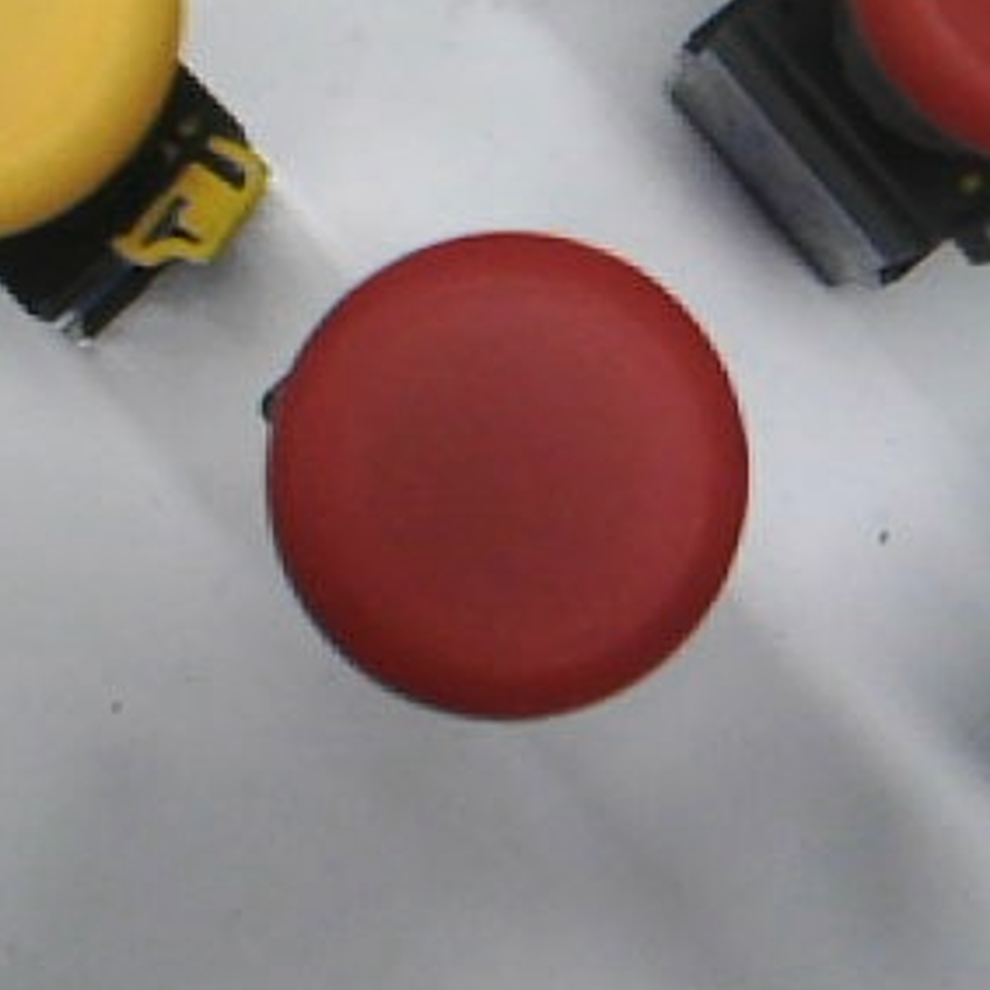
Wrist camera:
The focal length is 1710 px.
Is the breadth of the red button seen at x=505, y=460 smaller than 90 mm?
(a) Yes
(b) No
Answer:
(a)
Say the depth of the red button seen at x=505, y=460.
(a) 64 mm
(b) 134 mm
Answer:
(b)
